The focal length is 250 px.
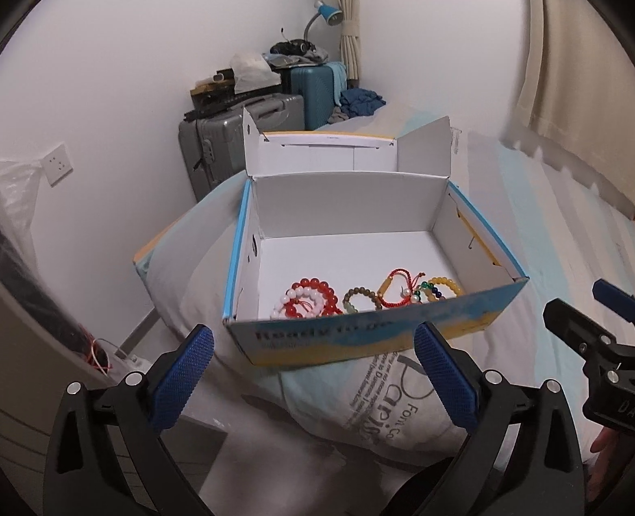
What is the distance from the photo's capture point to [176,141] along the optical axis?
725 mm

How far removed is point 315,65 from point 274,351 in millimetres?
1170

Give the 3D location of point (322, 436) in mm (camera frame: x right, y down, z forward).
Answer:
(13, 372, 424)

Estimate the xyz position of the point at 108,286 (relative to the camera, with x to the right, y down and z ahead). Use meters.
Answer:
(-0.748, 0.103, 0.661)

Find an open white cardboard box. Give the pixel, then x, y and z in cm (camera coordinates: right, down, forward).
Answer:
(453,220), at (23.4, -6.5, 38.1)

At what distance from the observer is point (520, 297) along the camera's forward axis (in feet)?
1.13

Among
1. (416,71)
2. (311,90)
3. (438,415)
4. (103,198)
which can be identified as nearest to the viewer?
(438,415)

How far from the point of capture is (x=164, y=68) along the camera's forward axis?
1.745 feet

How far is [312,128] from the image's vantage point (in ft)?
3.25

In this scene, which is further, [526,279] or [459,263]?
[459,263]

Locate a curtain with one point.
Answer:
(579, 73)

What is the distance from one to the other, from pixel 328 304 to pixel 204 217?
0.33 m

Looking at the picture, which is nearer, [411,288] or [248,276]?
[248,276]

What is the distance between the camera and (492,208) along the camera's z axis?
1.827 feet

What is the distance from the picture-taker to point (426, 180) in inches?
15.01

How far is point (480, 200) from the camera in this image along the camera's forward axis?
0.58 metres

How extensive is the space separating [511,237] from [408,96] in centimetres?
100.9

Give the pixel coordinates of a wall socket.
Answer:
(57, 165)

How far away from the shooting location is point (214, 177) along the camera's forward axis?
29.92 inches

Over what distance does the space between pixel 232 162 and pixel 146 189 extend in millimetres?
340
